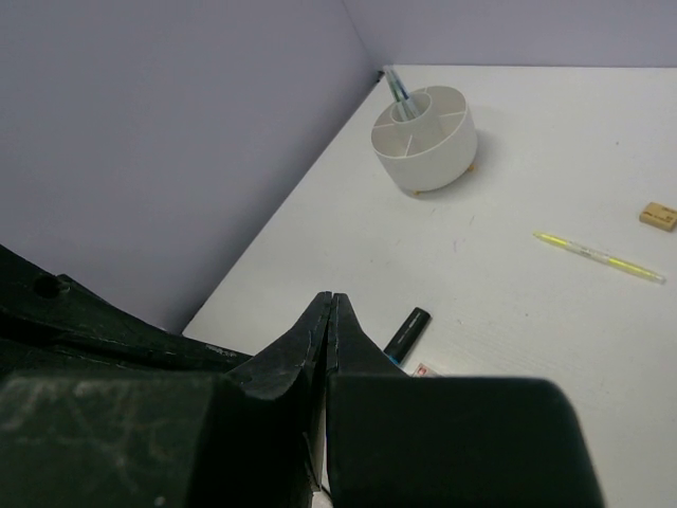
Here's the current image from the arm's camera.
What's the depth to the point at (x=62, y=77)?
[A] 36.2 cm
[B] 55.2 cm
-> B
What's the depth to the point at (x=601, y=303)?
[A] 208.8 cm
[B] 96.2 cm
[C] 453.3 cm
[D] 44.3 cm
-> D
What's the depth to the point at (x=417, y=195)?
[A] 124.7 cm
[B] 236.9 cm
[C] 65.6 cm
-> C
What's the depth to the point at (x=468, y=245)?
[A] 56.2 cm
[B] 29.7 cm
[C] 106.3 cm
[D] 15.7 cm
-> A
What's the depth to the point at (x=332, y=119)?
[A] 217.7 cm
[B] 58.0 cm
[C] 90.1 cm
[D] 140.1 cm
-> C
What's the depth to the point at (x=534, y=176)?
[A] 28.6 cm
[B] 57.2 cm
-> B
